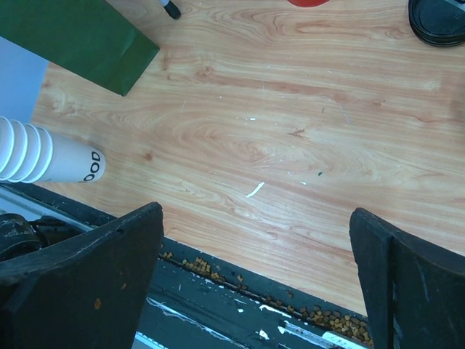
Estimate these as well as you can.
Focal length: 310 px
Input: To grab the round black lid, do I steer left or right? Use a full sentence.
Output: The round black lid is positioned to the gripper's right.
Input: From the fingertips, how far forward (along the gripper axis) is the round black lid? [mm] A rough figure will do. Use a full sentence.
Output: The round black lid lies ahead of the gripper tips, along the gripper axis, by 289 millimetres.
